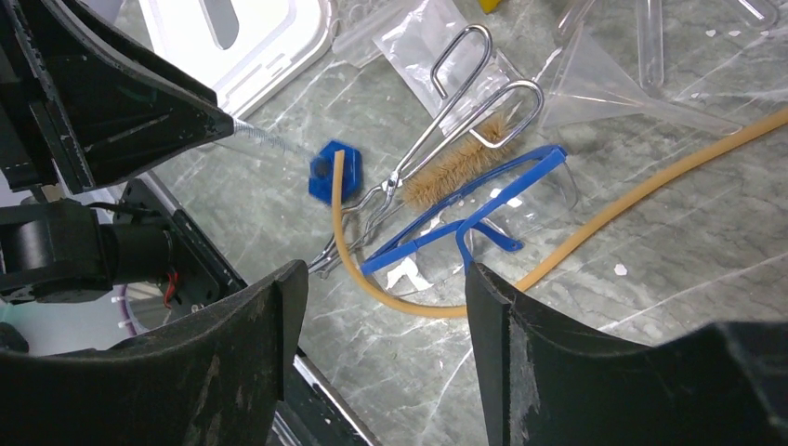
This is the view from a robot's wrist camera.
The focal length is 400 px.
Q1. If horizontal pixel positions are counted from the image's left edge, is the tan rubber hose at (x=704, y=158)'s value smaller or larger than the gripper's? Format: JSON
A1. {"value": "larger"}

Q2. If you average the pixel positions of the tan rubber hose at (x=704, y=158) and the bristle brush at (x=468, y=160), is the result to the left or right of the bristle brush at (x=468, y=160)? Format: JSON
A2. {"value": "right"}

